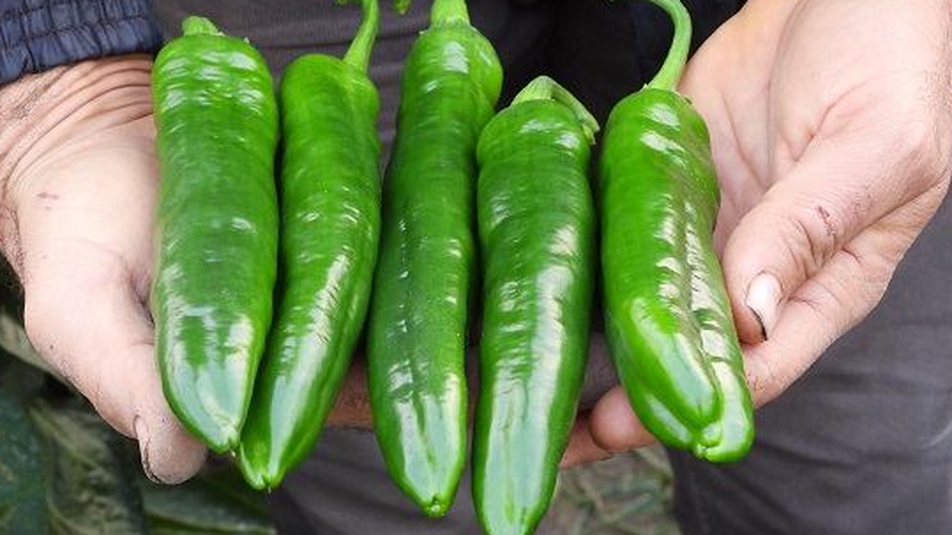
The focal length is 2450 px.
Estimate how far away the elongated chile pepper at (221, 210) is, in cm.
78.5
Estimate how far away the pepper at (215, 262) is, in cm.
78.5
